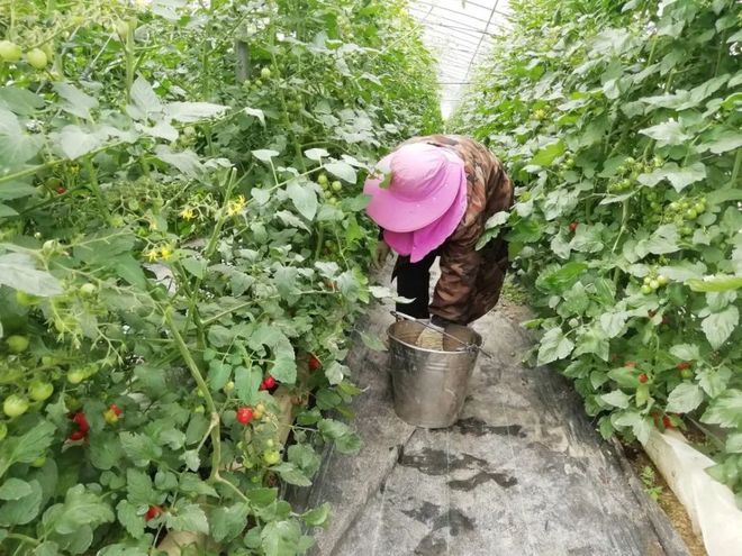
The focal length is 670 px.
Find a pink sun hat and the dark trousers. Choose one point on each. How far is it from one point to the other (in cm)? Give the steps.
Pink sun hat: pixel (418, 189), depth ≈ 203.1 cm
Dark trousers: pixel (415, 285), depth ≈ 255.7 cm
Difference across the image ≈ 29.9 cm
Depth difference = 255.7 - 203.1 = 52.6 cm
Distance = √(difference across the image² + depth difference²) = √(29.9² + 52.6²) = 60.5 cm
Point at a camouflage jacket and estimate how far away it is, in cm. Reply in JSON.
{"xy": [460, 252], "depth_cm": 218.9}
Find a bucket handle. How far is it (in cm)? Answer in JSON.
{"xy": [442, 333], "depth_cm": 215.2}
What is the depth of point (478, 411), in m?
2.231
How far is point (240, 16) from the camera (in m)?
1.733
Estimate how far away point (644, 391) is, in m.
1.802
